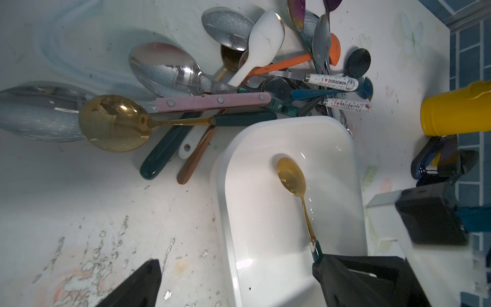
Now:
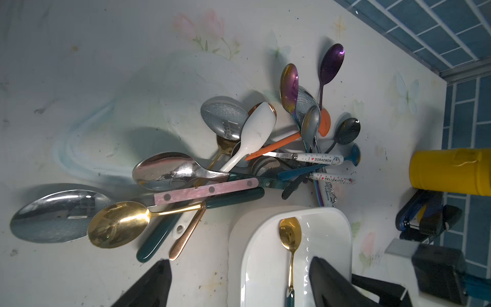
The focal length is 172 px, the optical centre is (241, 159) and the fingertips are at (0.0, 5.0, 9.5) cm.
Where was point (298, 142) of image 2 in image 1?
[308, 70]
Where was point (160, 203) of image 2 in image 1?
[163, 110]
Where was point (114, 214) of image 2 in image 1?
[109, 104]
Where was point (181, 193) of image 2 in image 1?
[186, 101]
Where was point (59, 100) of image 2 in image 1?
out of view
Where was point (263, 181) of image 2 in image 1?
[274, 102]
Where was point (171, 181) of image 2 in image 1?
[174, 85]
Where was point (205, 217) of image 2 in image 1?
[214, 140]
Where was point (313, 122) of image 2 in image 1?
[325, 39]
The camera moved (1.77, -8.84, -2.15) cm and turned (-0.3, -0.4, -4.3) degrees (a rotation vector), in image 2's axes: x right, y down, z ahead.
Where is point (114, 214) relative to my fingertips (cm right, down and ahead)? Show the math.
In image 1: (109, 104)
Lens distortion: small
Without the rotation = (109, 104) rotated by (0.3, 0.4, 4.3) degrees = (115, 94)
Shift in y = 94 - 214 = -120 px
Pixels from centre = 94 - 159 = -65 px
Depth = (focal length · move down - pixels from centre · move ahead) / shift = (172 · (-8.84) - (-65) · (-2.15)) / (-120) = (-1520.48 - 139.75) / (-120) = -1660.23 / (-120) = 13.8 cm
Right of the camera ≈ -10.2 cm
Down from the camera ≈ 4.1 cm
From the fingertips = (right, down, depth) - fingertips = (-10.2, 4.1, 13.8) - (0.0, 5.0, 9.5) = (-10.2, -0.9, 4.3) cm
Is that point where the fingertips would close? no
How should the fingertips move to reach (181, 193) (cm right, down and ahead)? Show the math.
In image 1: (186, 101)
Lens distortion: small
Without the rotation = (186, 101) rotated by (0.3, 0.4, 4.3) degrees = (192, 96)
Shift in y = 96 - 193 = -97 px
Pixels from centre = 96 - 159 = -63 px
Depth = (focal length · move down - pixels from centre · move ahead) / shift = (172 · (-8.84) - (-63) · (-2.15)) / (-97) = (-1520.48 - 135.45) / (-97) = -1655.93 / (-97) = 17.1 cm
Right of the camera ≈ -6.0 cm
Down from the camera ≈ 3.2 cm
From the fingertips = (right, down, depth) - fingertips = (-6.0, 3.2, 17.1) - (0.0, 5.0, 9.5) = (-6.0, -1.8, 7.6) cm
Is that point where the fingertips would close? no
